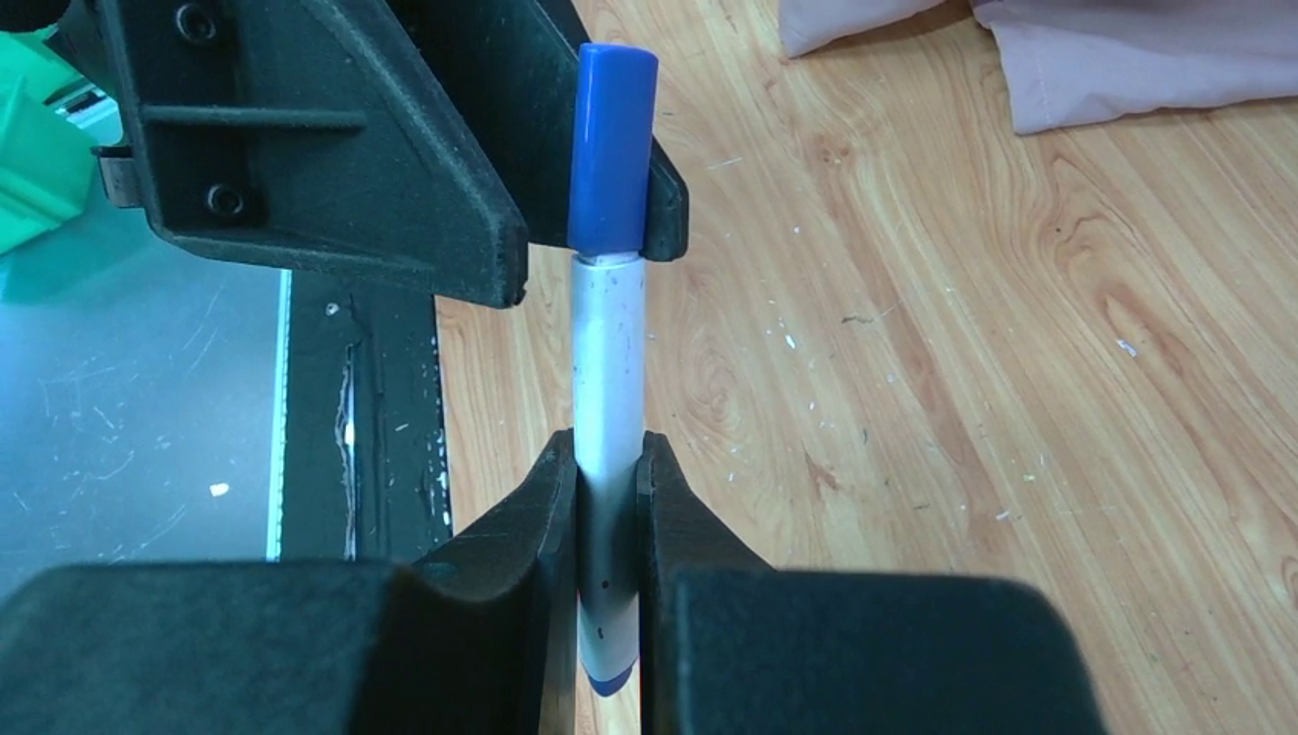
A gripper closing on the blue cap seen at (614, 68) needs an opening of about 1.1 centimetres.
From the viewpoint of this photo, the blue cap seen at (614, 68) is 9.5 centimetres away.
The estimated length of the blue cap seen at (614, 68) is 3.0 centimetres.
